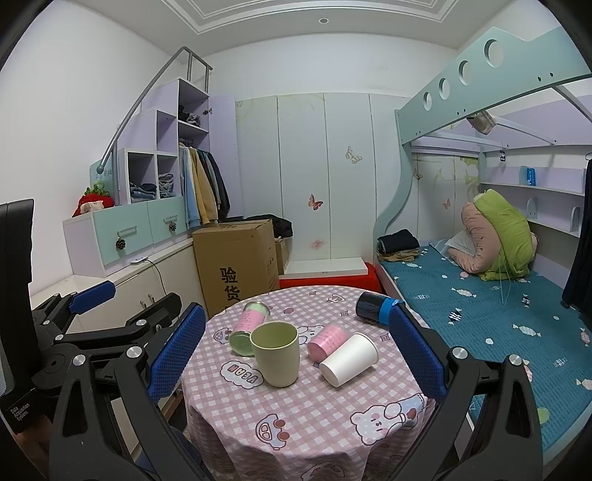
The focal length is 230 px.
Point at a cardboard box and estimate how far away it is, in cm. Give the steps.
Pixel: (282, 244)
Edges: (283, 238), (283, 273)
Apparent size = 273 − 238 = 35 px
Actual size ≈ 27.4 cm
Depth = focal length × actual size ÷ apparent size = 230 × 27.4 ÷ 35 = 180.1 cm
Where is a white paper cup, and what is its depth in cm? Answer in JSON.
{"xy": [356, 355], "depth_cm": 33.7}
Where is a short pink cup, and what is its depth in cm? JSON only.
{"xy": [325, 343], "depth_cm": 38.6}
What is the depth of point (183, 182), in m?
1.38
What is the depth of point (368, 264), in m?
1.91
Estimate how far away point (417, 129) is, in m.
1.28
